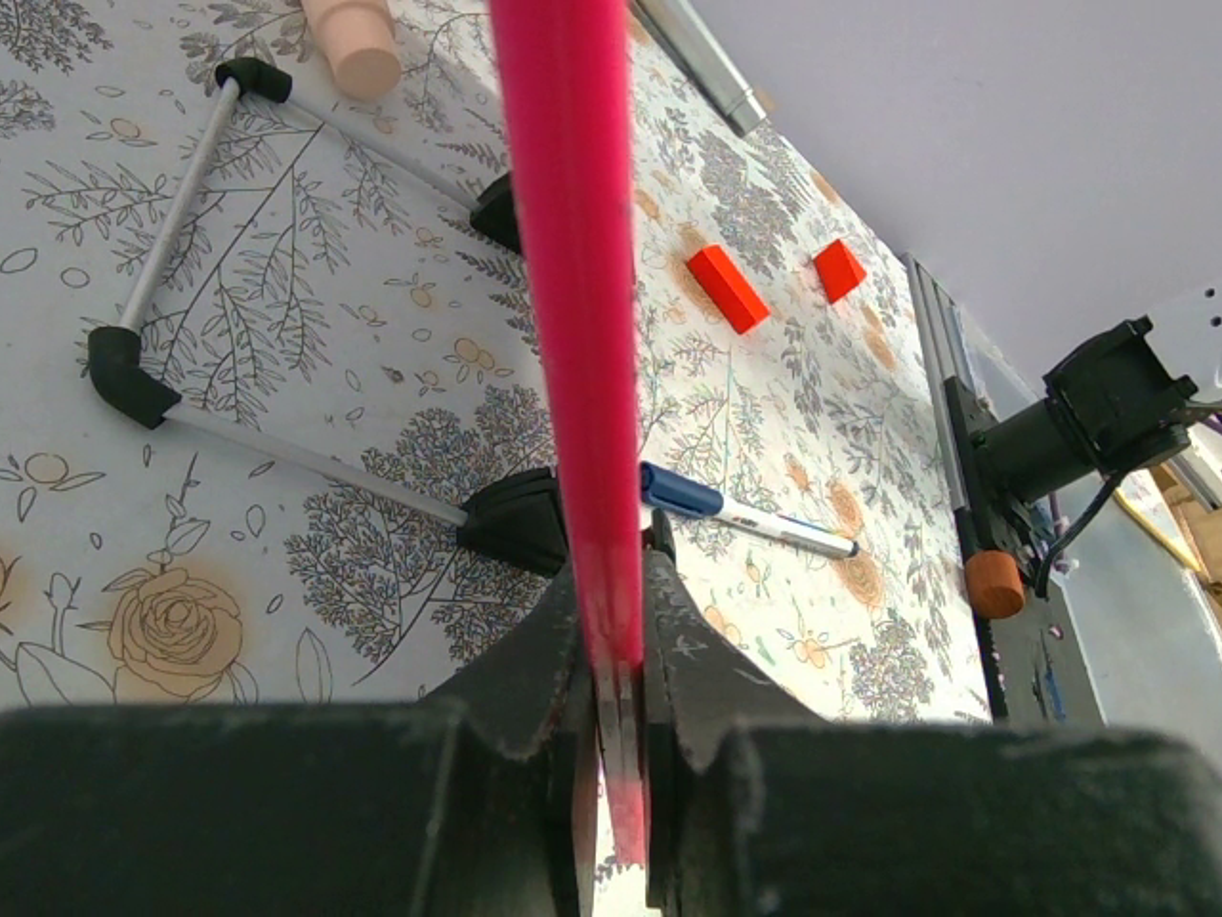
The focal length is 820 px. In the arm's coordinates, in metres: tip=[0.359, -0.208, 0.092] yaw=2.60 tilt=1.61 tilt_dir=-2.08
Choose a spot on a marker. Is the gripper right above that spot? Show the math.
Marker: at (678, 495)
Where the gripper would land: (396, 729)
Error right in the image ≈ 0.089 m
Error up in the image ≈ 0.116 m
Image right, in the arm's axes = (cos(yaw), sin(yaw)) = (cos(2.60), sin(2.60)) = (-0.857, 0.516)
Image up, in the arm's axes = (-sin(yaw), cos(yaw)) = (-0.516, -0.857)
Move = error right × image right + error up × image up = 0.089 × (-0.857, 0.516) + 0.116 × (-0.516, -0.857) = (-0.136, -0.053) m
Target = tip + move = (0.359, -0.208) + (-0.136, -0.053) = (0.223, -0.261) m
Length of the move = √((-0.136)² + (-0.053)²) = 0.146 m
Lined up (within 0.02 m)? 0.146 ≥ 0.02, so no
